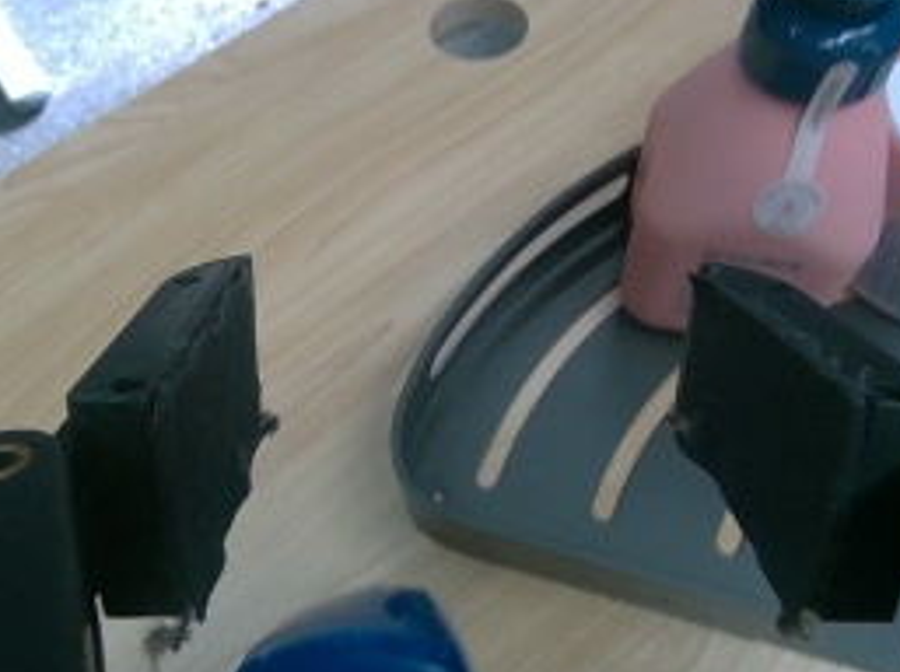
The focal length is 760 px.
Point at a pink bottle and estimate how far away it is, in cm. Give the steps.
Position in the image: (761, 176)
Endpoints: (664, 94), (886, 143)
Size in the image = √((886 - 664)² + (143 - 94)²) = 227 px
Actual size ≈ 6.3 cm
Distance = focal length · actual size / size in the image = 760 · 6.3 / 227 = 21.1 cm
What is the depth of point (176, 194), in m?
0.349
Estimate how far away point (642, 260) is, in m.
0.253
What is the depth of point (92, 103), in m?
1.259
